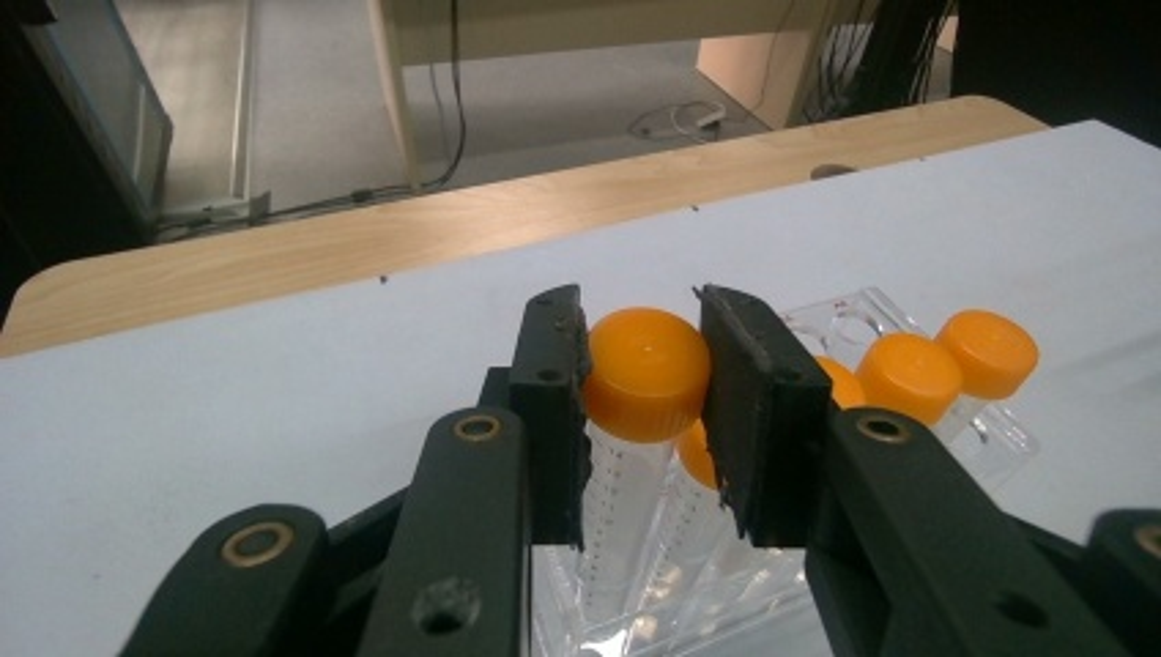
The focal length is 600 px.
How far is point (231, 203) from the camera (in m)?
1.507
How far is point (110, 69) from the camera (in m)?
1.280
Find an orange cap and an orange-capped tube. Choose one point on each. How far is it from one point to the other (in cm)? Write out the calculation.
Orange cap: at (984, 340), depth: about 14.1 cm
Orange-capped tube: at (907, 376), depth: about 13.2 cm
Gap across the image: about 2.4 cm
Depth gap = 14.1 - 13.2 = 0.9 cm
Straight-line distance = sqrt(gap across the image^2 + depth gap^2) = sqrt(2.4^2 + 0.9^2) = 2.6 cm
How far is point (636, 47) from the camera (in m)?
2.397
